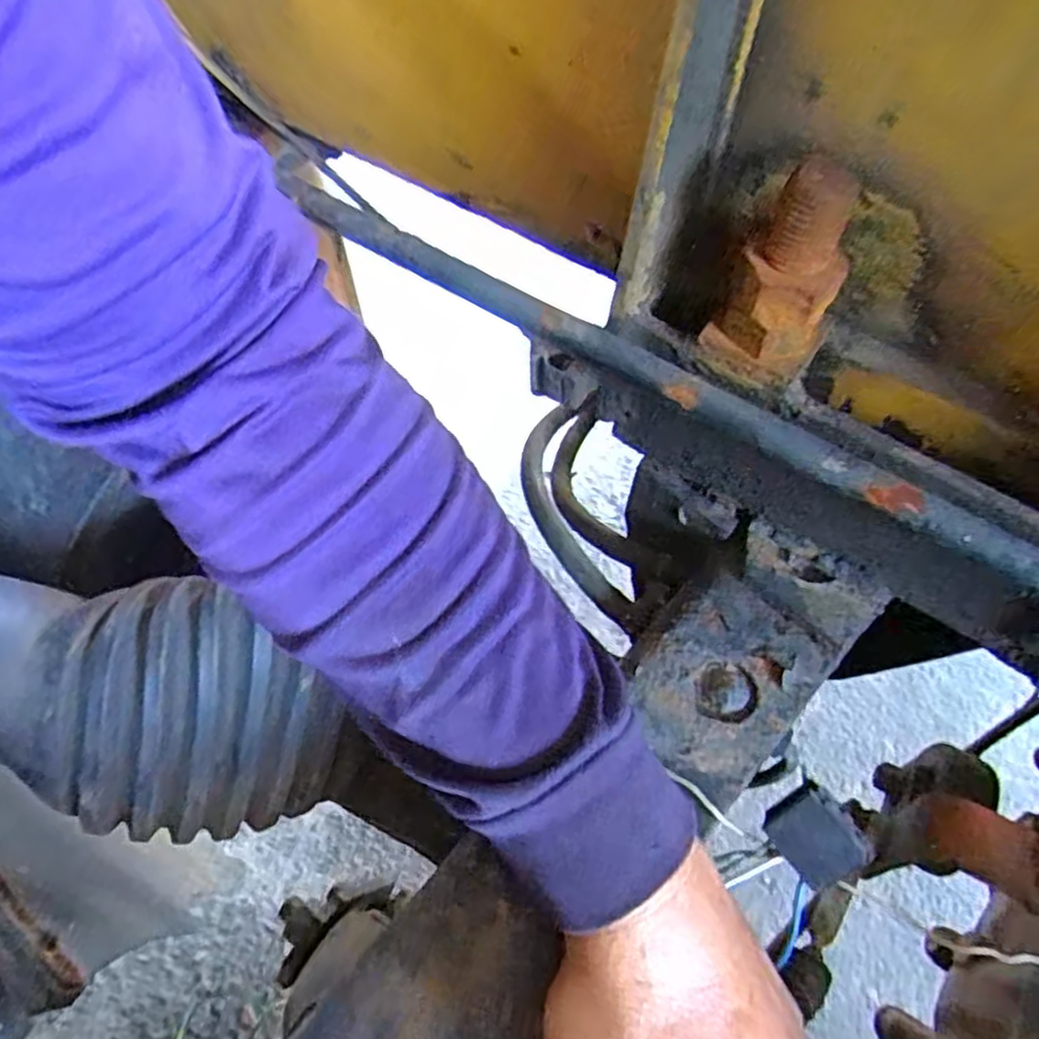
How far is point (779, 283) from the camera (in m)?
0.233
